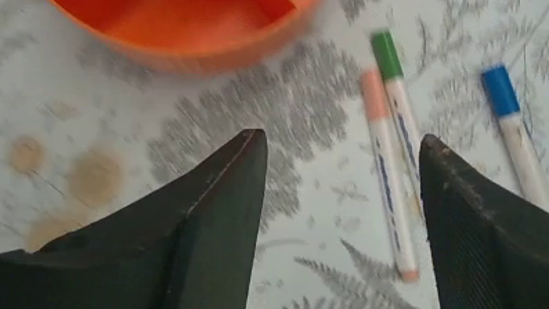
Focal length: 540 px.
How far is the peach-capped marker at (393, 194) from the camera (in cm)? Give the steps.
True size ≈ 12.3 cm
Endpoints: (369, 70), (410, 281)
Size in the image = √((410 − 369)² + (281 − 70)²) = 215 px
Depth = focal length × true size / size in the image = 540 × 12.3 / 215 = 30.9 cm
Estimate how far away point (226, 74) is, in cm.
31.5
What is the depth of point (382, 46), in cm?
32.6
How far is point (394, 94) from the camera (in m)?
0.322
